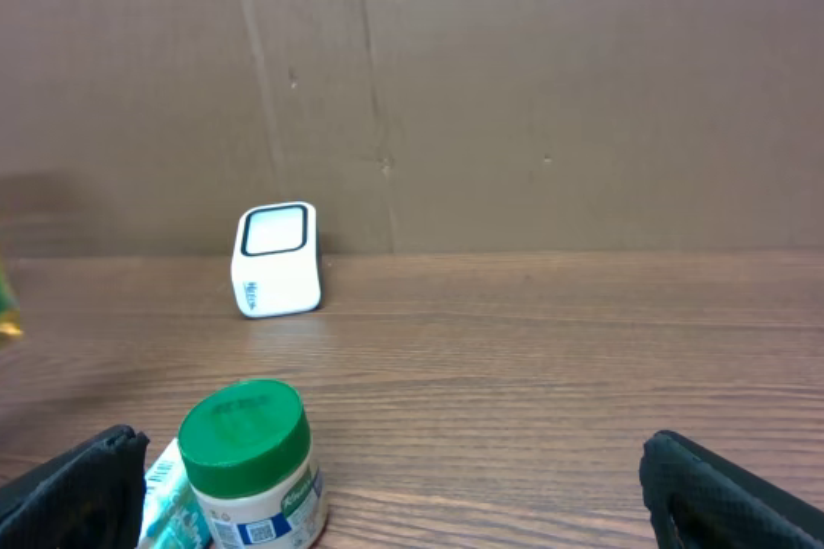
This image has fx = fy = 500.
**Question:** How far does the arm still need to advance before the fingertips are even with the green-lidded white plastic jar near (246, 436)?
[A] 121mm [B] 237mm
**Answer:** A

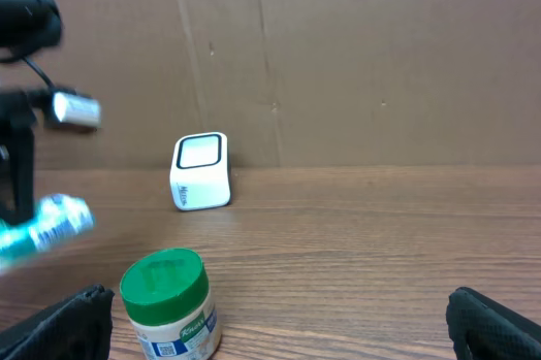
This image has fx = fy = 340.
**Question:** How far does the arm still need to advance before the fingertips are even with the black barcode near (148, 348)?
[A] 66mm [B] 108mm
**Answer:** B

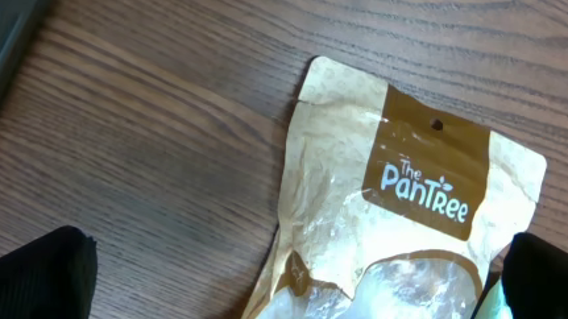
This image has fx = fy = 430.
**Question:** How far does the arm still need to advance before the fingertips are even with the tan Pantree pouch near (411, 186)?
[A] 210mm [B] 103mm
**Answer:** B

